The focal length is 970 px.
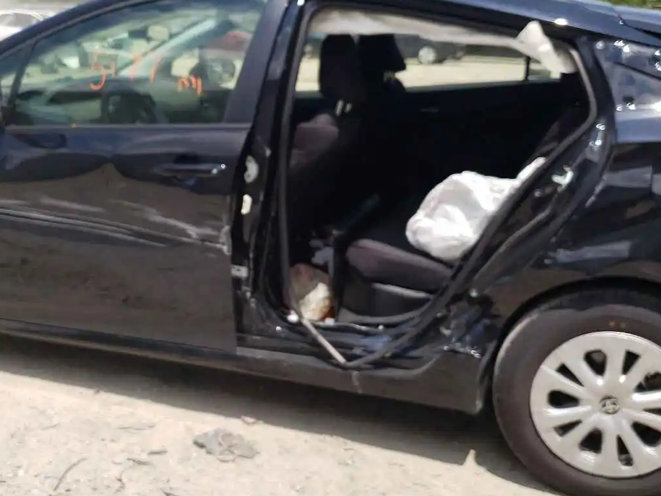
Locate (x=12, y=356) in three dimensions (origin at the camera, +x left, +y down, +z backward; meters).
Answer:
(1.45, 0.49, -4.35)

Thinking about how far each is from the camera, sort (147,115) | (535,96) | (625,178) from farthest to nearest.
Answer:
(535,96) > (147,115) > (625,178)

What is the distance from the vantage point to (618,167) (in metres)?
3.14

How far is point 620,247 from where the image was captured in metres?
3.13

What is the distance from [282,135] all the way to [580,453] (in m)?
1.51

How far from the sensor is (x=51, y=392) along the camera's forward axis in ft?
13.1

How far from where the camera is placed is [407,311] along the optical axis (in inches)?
149

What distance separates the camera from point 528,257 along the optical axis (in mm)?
3262

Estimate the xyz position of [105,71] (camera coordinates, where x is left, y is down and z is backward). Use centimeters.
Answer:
(87, -69, -376)

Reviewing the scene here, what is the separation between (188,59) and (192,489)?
1.57 meters

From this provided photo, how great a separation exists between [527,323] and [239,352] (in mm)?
1078

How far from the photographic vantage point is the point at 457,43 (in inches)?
143

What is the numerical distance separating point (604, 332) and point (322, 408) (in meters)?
1.27

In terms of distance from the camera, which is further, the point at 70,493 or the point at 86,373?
the point at 86,373

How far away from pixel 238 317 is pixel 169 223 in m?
0.43

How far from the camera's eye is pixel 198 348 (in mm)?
3715

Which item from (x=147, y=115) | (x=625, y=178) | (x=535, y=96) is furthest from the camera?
(x=535, y=96)

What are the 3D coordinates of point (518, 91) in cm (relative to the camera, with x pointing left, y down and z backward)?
(-92, -77, -488)

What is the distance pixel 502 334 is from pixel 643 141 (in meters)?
0.78

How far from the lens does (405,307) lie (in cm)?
380

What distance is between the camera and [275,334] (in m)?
3.65

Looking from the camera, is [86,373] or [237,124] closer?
[237,124]
